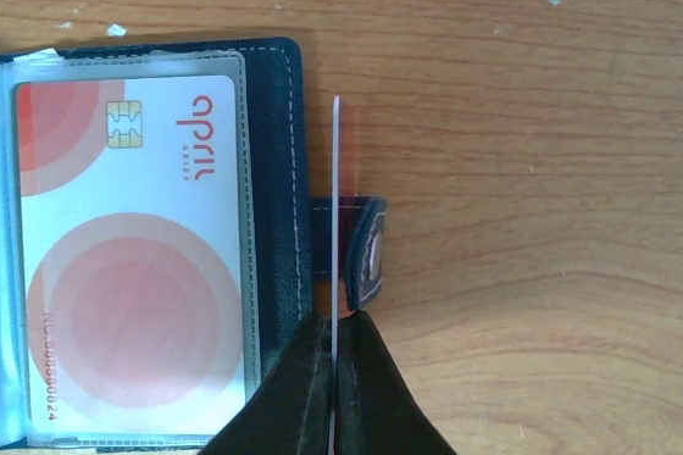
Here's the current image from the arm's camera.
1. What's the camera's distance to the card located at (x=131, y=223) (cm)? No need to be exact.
The depth is 11 cm.
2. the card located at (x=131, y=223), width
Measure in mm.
I'd put it at 52 mm.
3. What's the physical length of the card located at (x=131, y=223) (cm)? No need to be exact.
It comes to about 8 cm.
